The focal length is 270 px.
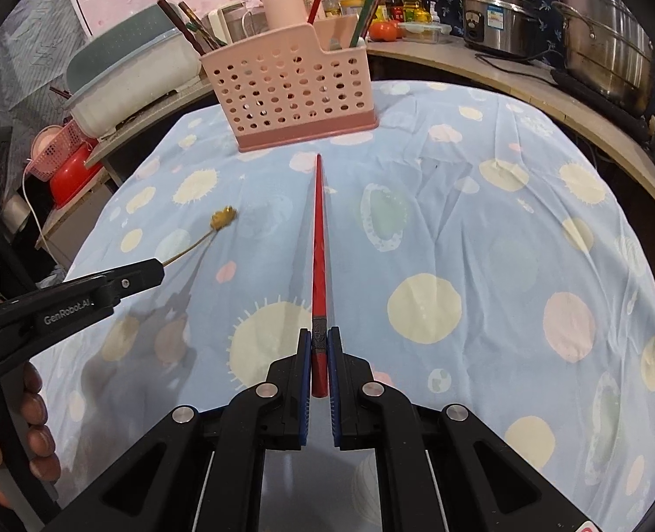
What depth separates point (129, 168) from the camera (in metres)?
0.54

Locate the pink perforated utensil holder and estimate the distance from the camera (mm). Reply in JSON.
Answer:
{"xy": [293, 90], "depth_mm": 255}

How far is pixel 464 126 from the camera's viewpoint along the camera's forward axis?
0.878 feet

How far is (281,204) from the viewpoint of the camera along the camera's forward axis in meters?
0.23

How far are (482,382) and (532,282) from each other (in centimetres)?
7.9

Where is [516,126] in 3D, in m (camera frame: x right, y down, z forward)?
(0.245, -0.181, 0.252)

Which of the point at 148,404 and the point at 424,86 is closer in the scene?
the point at 148,404

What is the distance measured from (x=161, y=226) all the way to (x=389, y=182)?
245 millimetres

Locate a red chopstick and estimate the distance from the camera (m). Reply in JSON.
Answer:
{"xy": [319, 239], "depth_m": 0.175}

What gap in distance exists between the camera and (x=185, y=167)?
0.33m

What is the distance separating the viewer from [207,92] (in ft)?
1.61

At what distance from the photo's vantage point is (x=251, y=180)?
27.1 centimetres

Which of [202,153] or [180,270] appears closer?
[180,270]

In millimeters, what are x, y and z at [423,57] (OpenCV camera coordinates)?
(223, -480, 455)

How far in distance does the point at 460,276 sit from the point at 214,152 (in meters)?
0.35

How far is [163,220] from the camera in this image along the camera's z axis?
10.49 inches

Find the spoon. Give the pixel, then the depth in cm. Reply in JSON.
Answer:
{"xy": [213, 226], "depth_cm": 23.3}

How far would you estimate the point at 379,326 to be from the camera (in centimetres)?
15.4

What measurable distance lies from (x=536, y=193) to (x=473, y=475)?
0.23 metres

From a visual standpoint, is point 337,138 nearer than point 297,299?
No
